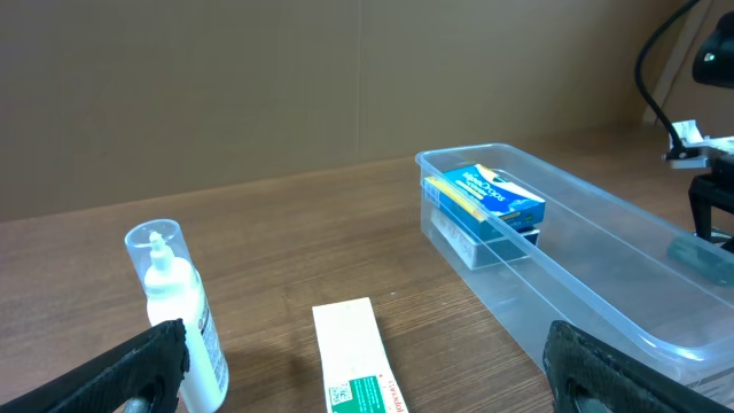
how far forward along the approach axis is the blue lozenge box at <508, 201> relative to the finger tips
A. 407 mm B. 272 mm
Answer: B
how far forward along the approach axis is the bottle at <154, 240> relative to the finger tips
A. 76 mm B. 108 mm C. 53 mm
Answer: B
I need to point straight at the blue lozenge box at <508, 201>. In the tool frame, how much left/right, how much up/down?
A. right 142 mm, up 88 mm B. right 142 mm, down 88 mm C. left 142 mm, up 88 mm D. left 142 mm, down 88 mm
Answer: B
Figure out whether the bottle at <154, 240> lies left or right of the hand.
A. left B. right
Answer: A
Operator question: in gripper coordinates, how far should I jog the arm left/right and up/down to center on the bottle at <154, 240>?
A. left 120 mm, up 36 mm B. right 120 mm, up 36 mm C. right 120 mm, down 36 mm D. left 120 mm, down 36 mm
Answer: D
